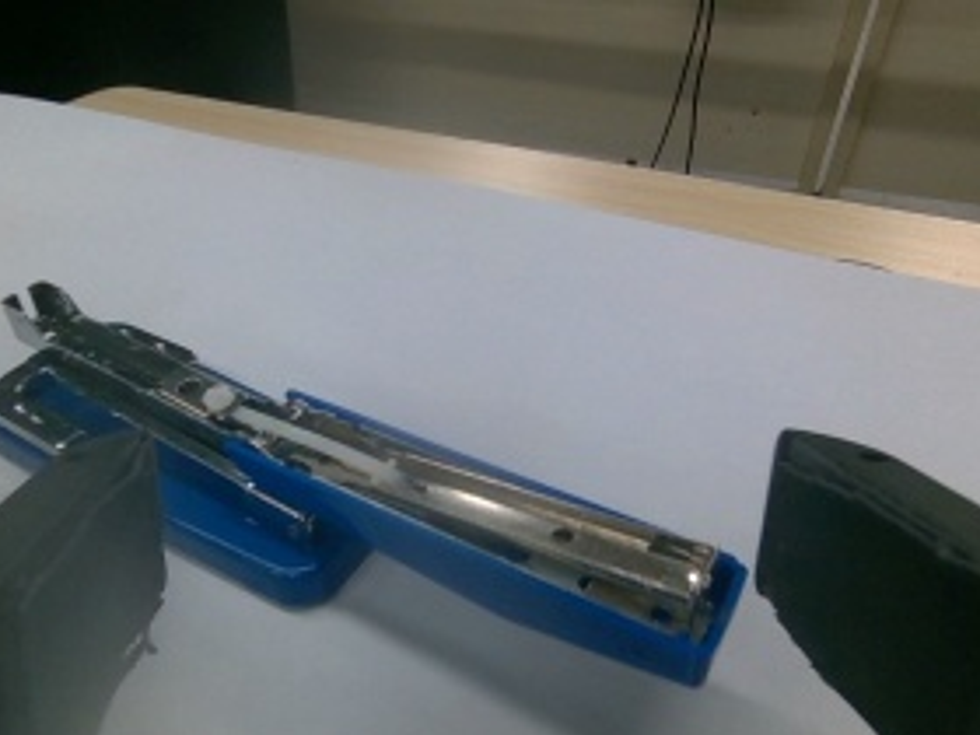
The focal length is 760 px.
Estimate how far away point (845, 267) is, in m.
0.281
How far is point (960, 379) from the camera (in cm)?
22.7
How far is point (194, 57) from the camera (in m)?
1.065
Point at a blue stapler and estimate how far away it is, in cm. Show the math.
Pixel: (302, 488)
Edges: (311, 604), (381, 425)
Size in the image = sqrt((381 - 311)^2 + (604 - 425)^2) = 192 px
Physical size: about 4.5 cm
Distance = focal length * physical size / size in the image = 760 * 4.5 / 192 = 17.8 cm
